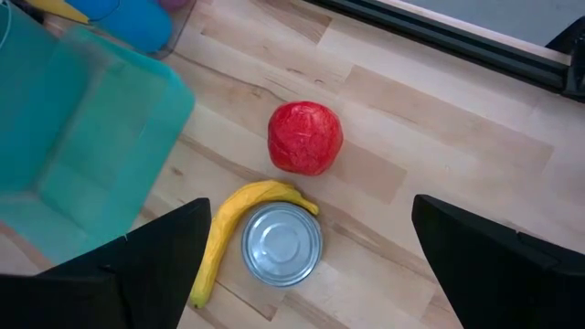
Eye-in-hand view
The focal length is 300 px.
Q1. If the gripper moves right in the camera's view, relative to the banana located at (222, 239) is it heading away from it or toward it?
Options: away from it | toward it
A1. away from it

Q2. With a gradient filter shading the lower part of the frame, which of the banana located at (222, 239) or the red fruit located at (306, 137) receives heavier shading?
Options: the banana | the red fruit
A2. the banana

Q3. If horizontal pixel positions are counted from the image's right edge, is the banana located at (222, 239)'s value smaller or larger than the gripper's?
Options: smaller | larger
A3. larger

